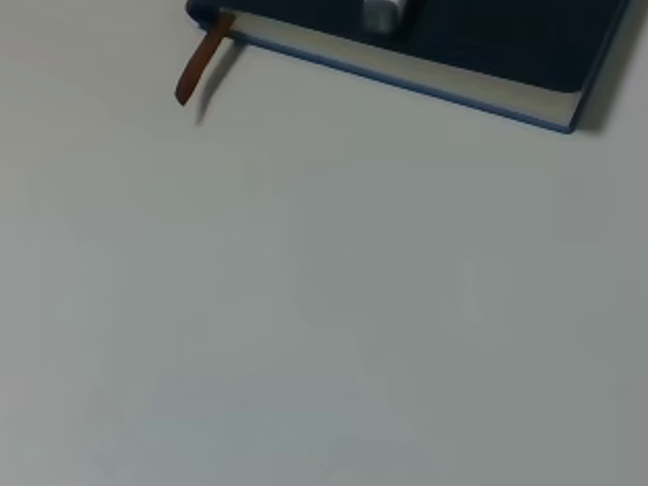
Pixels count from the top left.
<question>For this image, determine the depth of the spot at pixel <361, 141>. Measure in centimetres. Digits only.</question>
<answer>46.1</answer>
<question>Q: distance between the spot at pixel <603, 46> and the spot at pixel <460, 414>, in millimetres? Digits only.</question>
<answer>152</answer>
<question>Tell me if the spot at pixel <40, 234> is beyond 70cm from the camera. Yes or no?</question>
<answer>No</answer>
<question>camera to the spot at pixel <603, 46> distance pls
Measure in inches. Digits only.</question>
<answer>18.0</answer>
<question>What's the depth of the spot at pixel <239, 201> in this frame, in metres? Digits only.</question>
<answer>0.448</answer>
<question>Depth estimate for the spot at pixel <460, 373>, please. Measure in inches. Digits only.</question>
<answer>15.7</answer>
